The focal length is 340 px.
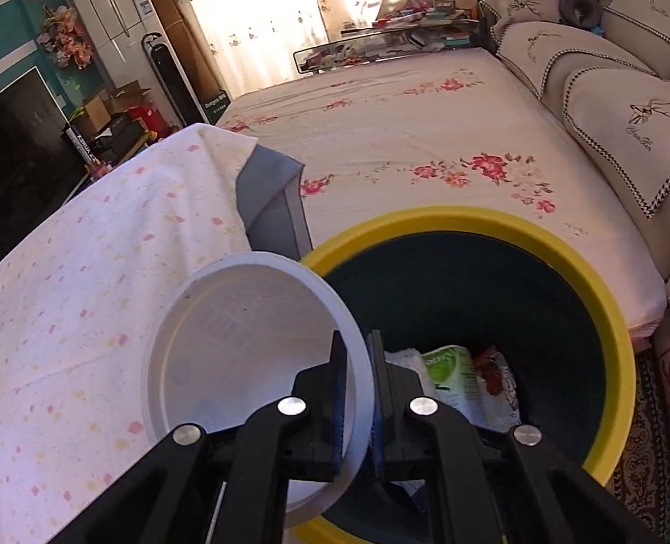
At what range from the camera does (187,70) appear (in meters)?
2.003

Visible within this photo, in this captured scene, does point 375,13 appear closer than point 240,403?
No

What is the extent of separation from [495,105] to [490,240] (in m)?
1.295

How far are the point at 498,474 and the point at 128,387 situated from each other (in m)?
0.180

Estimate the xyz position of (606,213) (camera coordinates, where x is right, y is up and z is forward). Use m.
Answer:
(0.745, 0.155, 0.687)

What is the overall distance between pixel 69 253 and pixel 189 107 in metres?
2.240

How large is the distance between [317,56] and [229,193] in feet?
7.369

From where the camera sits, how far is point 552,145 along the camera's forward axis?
0.916 meters

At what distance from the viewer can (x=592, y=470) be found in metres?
0.102

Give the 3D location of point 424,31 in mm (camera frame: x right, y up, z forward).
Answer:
(566, 1571, 1715)

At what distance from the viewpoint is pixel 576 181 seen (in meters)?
0.791

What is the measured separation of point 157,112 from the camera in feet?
6.321

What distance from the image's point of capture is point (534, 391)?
0.807ft

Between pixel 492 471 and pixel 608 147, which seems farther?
pixel 608 147

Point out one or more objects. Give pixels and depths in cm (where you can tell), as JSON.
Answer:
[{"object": "beige sofa", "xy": [657, 132]}, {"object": "yellow-rimmed dark bin", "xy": [598, 284], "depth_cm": 15.3}, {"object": "flowered bed", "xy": [412, 132], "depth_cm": 117.6}, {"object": "empty white plastic cup", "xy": [249, 360], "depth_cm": 12.6}]

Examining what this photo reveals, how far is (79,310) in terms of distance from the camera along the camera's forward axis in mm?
211

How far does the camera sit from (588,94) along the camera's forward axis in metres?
0.693

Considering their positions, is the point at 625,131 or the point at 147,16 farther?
the point at 147,16
